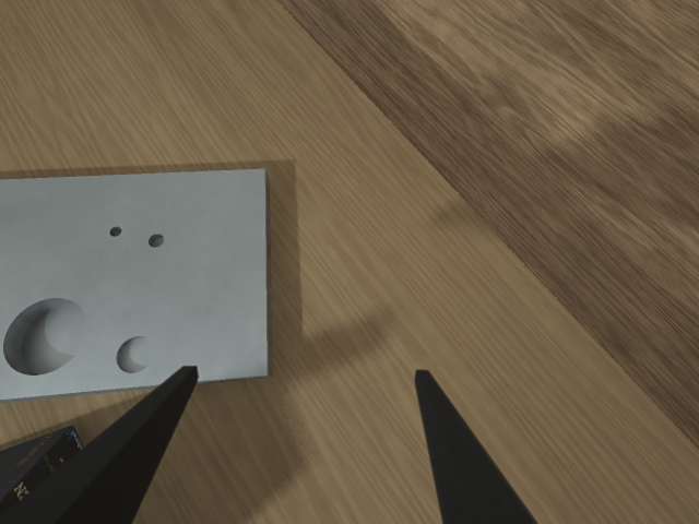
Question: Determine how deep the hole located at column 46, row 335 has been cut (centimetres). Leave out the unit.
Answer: 1

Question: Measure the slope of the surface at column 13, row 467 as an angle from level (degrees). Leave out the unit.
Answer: 60

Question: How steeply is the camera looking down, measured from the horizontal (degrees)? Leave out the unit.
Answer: 68

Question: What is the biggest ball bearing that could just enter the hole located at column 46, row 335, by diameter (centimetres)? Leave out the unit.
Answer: 4

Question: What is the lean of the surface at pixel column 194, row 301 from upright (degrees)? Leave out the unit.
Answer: 90

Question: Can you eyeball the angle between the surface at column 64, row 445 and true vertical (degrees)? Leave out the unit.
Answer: 0

